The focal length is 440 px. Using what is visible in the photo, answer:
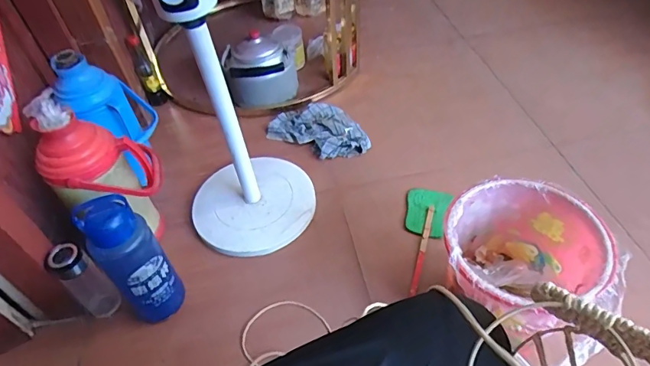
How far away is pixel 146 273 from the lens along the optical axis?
79.9cm

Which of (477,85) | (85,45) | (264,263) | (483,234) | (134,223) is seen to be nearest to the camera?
(134,223)

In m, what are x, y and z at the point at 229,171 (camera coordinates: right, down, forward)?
(-0.249, -0.031, 1.160)

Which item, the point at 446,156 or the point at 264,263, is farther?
the point at 446,156

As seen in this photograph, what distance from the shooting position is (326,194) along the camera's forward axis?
1.11 m

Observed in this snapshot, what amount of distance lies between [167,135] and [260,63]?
1.158ft

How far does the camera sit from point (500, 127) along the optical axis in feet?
4.03

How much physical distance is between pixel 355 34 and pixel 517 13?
72.0cm

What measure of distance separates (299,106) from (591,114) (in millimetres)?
834

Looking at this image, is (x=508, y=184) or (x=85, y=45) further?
(x=85, y=45)

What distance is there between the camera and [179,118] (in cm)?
135.5

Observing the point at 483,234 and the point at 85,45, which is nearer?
the point at 483,234

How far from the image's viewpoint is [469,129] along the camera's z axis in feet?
4.00

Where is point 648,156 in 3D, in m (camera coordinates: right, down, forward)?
(0.842, -0.069, 1.154)

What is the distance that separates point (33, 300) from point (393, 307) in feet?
2.57

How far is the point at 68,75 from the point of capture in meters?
0.92

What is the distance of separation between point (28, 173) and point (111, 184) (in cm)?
19.7

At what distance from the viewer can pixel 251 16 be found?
197.0 centimetres

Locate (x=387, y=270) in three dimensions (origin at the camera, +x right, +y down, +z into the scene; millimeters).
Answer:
(134, 188, 953)

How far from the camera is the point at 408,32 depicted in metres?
1.58

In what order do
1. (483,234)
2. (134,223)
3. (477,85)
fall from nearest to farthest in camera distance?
(134,223) → (483,234) → (477,85)

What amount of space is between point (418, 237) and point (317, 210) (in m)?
0.25

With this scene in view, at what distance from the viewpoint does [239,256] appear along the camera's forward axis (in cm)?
101.3
